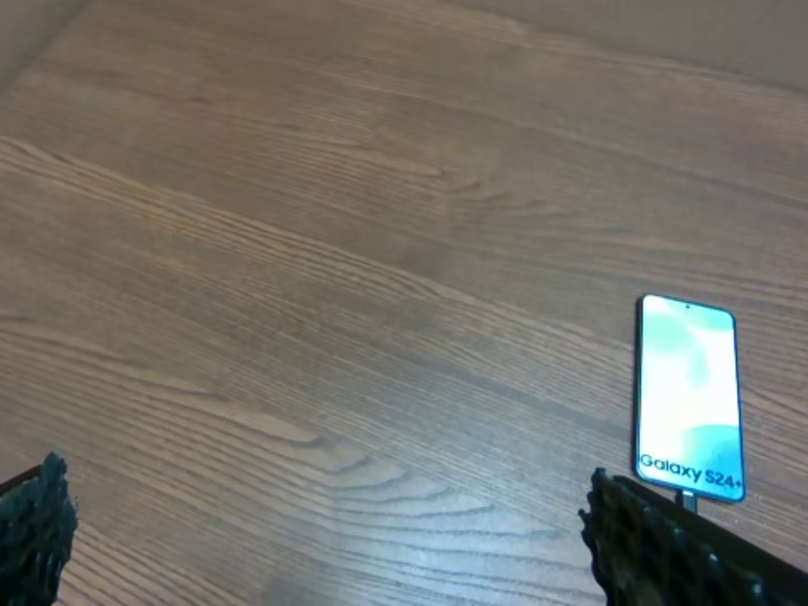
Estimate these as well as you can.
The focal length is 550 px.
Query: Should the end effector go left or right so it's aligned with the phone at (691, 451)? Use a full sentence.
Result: Horizontally, the phone is offset from the gripper to the right.
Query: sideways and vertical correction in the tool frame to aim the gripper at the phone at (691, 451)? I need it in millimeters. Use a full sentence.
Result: The alignment correction needed for the phone at (691, 451) in the gripper frame is 263 millimeters right and 202 millimeters down.
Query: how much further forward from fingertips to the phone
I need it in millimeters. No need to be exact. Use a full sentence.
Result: Depth-wise, along the approach, the phone lies in front of the fingers by 242 millimeters.
